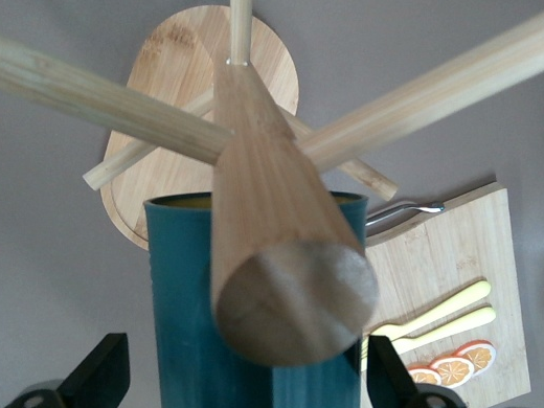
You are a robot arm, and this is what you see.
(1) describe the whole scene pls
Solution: A wooden post with pegs sticking out points up at the camera, over a teal container on a grey surface. A rounded wooden board lies behind it, and a rectangular board on the right has two pale yellow-handled utensils and citrus slices on it. Two black gripper fingers show at the bottom.
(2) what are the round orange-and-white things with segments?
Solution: They look like citrus slices, probably orange.
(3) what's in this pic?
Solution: A wooden rack with pegs stands in front of a teal container, with two wooden boards, some utensils and citrus slices on a grey surface, and black gripper fingers at the bottom edge.
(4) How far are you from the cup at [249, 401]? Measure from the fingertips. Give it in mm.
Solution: 63
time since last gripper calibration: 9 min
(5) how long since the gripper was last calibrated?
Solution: 9 min
